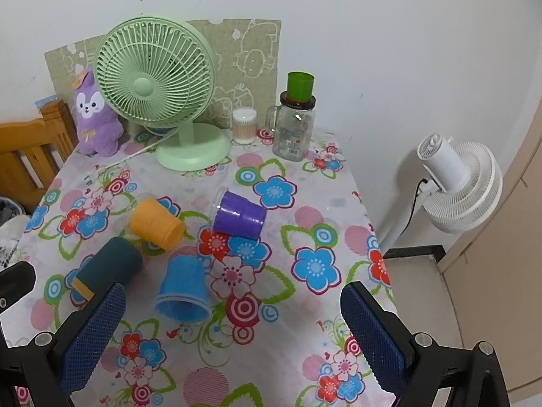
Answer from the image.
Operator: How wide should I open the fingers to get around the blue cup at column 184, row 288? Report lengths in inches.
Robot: 2.4 inches
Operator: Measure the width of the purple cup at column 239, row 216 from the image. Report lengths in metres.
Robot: 0.073 metres
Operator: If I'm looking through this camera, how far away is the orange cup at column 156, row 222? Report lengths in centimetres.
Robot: 37.9 centimetres
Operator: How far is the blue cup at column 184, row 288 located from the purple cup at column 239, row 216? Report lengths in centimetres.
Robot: 13.7 centimetres
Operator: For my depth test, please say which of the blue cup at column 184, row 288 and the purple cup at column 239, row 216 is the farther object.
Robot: The purple cup
